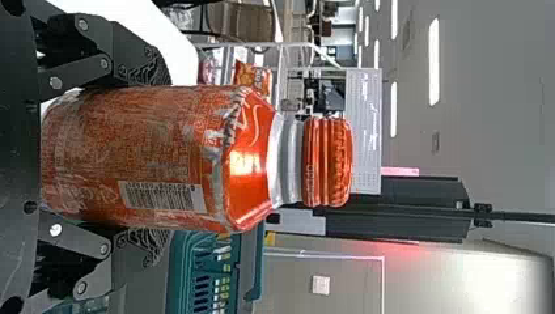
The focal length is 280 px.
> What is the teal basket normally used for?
It is normally used for holding or carrying items.
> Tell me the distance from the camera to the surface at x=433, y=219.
around 142 cm
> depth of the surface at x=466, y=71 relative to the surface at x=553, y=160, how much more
around 127 cm
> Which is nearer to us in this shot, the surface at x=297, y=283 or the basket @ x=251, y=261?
the basket @ x=251, y=261
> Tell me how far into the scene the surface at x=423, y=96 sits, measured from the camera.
around 453 cm
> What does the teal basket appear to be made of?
Molded plastic.
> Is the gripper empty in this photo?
No, the gripper is holding an orange container.
